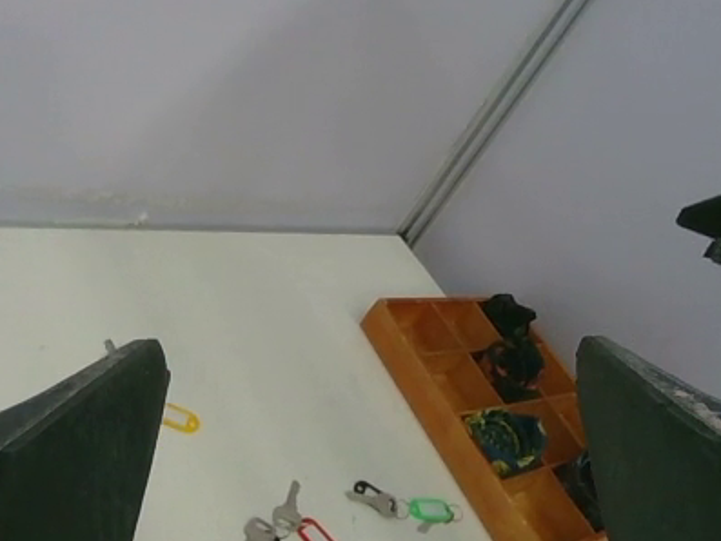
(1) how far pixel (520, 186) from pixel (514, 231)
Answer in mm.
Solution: They're about 66 mm apart.
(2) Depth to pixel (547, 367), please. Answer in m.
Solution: That's 0.954 m.
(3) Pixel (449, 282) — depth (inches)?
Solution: The depth is 43.6 in.
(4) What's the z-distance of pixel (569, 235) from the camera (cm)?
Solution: Depth: 96.3 cm.
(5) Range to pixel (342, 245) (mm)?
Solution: Pixel (342, 245) sits about 998 mm away.
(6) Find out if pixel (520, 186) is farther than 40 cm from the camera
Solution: yes
